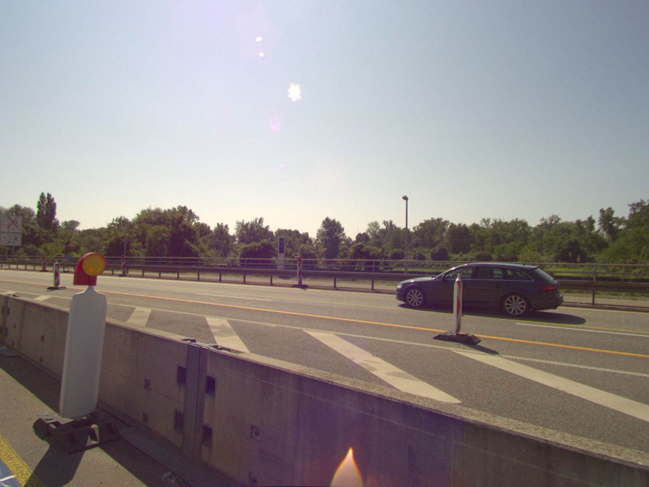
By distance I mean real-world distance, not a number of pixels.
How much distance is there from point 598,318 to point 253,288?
13564 mm

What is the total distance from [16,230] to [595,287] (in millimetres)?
61565

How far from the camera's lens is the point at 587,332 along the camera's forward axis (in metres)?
9.34

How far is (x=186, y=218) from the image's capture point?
35.3 metres

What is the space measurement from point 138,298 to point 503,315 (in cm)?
1280

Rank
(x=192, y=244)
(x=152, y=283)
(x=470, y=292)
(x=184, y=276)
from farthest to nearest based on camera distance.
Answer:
(x=192, y=244), (x=184, y=276), (x=152, y=283), (x=470, y=292)

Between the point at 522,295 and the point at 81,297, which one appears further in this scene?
the point at 81,297

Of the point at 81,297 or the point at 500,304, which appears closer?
the point at 500,304

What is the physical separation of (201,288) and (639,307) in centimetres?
1679

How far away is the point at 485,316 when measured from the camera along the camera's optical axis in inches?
447

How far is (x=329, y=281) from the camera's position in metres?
22.8

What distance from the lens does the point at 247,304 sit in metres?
13.4

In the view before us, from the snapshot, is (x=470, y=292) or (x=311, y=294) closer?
(x=470, y=292)

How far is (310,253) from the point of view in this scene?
2683 cm

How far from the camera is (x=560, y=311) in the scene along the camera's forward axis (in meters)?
10.8

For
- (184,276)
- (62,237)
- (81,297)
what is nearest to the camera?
(81,297)

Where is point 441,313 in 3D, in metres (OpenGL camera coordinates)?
(3.33, -1.95, -11.86)

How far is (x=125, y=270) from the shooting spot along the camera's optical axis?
2875 cm

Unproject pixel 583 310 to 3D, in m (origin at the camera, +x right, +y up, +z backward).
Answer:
(6.41, -1.61, -10.59)

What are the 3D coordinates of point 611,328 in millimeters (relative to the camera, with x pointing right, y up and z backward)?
(6526, -1893, -9782)

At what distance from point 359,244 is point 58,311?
1633 cm

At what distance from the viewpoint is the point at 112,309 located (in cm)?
1233

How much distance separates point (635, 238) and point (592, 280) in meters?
78.8
